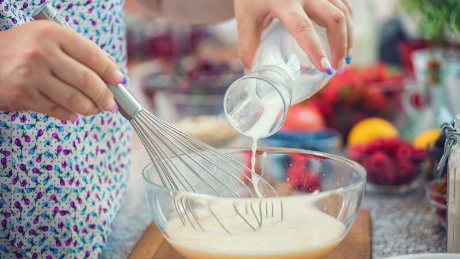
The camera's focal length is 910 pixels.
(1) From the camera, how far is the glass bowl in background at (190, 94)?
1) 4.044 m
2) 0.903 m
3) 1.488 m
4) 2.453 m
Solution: 3)
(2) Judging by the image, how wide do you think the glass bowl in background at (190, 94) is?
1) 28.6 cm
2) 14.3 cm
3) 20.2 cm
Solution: 3)
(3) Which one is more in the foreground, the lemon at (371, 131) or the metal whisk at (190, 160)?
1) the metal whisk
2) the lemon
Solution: 1)
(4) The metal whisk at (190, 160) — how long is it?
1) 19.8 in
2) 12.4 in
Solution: 2)
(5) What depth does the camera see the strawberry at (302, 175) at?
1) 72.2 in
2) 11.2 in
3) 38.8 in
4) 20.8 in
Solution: 3)
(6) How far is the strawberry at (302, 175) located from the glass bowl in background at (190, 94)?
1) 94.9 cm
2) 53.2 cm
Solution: 2)
